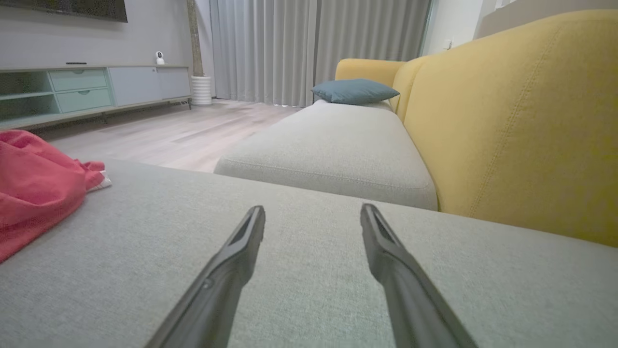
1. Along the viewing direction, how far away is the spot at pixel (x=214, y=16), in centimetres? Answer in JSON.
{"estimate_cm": 343.0}
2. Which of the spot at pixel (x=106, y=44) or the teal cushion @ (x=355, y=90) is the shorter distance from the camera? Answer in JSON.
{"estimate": "teal cushion @ (x=355, y=90)"}
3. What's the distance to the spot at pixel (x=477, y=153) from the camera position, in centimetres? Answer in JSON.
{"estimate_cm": 44.0}
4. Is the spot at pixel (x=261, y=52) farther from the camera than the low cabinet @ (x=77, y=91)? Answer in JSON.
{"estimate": true}
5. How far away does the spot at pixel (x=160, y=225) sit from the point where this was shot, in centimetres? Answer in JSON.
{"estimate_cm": 26.1}
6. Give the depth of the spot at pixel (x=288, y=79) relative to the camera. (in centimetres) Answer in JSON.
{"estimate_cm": 355.9}
